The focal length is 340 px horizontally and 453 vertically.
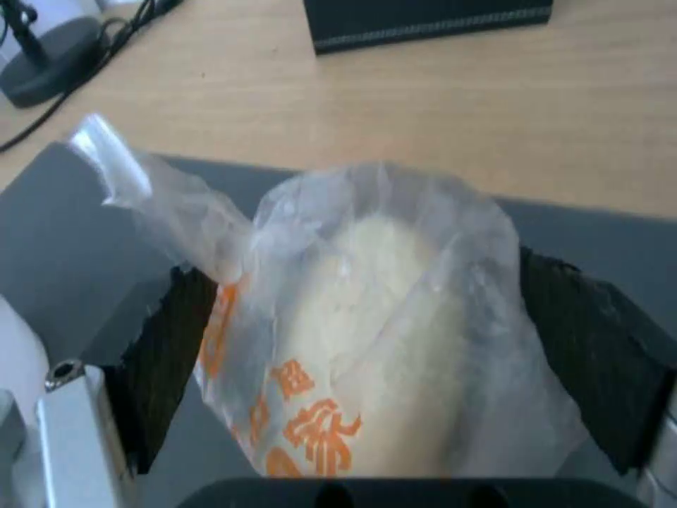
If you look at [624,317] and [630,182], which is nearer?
[624,317]

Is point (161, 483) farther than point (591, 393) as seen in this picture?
Yes

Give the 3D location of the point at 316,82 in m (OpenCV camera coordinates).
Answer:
(-0.021, -0.116, 0.313)

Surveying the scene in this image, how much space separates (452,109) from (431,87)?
0.03 metres

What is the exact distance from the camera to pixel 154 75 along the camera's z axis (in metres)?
0.42

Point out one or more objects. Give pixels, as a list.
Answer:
- bagged bun [367, 331]

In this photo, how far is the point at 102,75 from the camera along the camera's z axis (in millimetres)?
455

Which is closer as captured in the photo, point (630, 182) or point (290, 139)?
point (630, 182)

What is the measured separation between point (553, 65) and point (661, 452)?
9.19 inches

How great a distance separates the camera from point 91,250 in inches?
10.67

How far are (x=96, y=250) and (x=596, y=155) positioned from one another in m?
0.35

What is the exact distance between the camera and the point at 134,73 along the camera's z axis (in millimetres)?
433

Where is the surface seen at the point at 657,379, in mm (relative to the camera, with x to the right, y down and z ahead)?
(66, 20, 71)

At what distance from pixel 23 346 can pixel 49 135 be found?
28.0 cm

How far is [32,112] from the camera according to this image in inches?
17.76

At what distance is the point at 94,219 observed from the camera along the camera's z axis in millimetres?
290

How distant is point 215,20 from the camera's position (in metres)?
0.46

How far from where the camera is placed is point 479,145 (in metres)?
0.23
